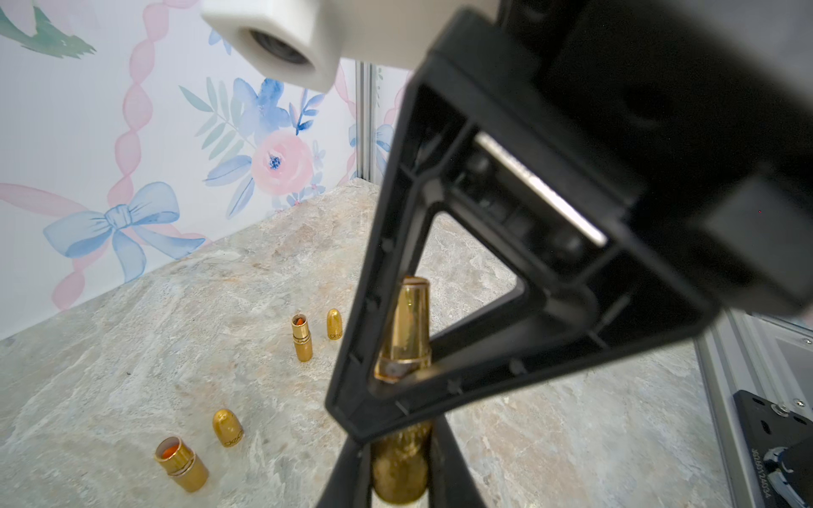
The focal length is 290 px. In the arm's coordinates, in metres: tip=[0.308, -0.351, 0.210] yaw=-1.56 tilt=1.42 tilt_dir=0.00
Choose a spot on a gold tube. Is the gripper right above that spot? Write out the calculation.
Gold tube: pixel (399, 450)
Where the gripper would land: (401, 418)
Gap right in the picture ≈ -0.001 m
Gap up in the picture ≈ -0.016 m
Picture right, in the arm's axes = (cos(yaw), sin(yaw)) = (cos(-1.56), sin(-1.56)) = (0.011, -1.000)
Picture up, in the arm's axes = (-sin(yaw), cos(yaw)) = (1.000, 0.011)
Move = gap right × picture right + gap up × picture up = -0.001 × (0.011, -1.000) + (-0.016) × (1.000, 0.011) = (-0.016, 0.001) m
New position = tip + move = (0.308, -0.351) + (-0.016, 0.001) = (0.292, -0.350) m
Distance to move = √((-0.016)² + 0.001²) = 0.016 m
Lined up (within 0.02 m)? 0.016 < 0.02, so yes
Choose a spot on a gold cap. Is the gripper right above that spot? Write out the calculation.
Gold cap: pixel (227, 426)
Where the gripper would land: (401, 418)
Gap right in the picture ≈ -0.144 m
Gap up in the picture ≈ 0.077 m (measured parallel to the ground, though from here the point appears below the landing spot)
Picture right, in the arm's axes = (cos(yaw), sin(yaw)) = (cos(-1.56), sin(-1.56)) = (0.011, -1.000)
Picture up, in the arm's axes = (-sin(yaw), cos(yaw)) = (1.000, 0.011)
Move = gap right × picture right + gap up × picture up = -0.144 × (0.011, -1.000) + 0.077 × (1.000, 0.011) = (0.075, 0.145) m
New position = tip + move = (0.308, -0.351) + (0.075, 0.145) = (0.383, -0.206) m
Distance to move = √(0.075² + 0.145²) = 0.163 m
Lined up (within 0.02 m)? 0.163 ≥ 0.02, so no
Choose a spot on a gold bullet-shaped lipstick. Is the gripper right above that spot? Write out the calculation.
Gold bullet-shaped lipstick: pixel (303, 344)
Where the gripper would land: (401, 418)
Gap right in the picture ≈ -0.099 m
Gap up in the picture ≈ 0.159 m
Picture right, in the arm's axes = (cos(yaw), sin(yaw)) = (cos(-1.56), sin(-1.56)) = (0.011, -1.000)
Picture up, in the arm's axes = (-sin(yaw), cos(yaw)) = (1.000, 0.011)
Move = gap right × picture right + gap up × picture up = -0.099 × (0.011, -1.000) + 0.159 × (1.000, 0.011) = (0.158, 0.101) m
New position = tip + move = (0.308, -0.351) + (0.158, 0.101) = (0.466, -0.250) m
Distance to move = √(0.158² + 0.101²) = 0.188 m
Lined up (within 0.02 m)? 0.188 ≥ 0.02, so no
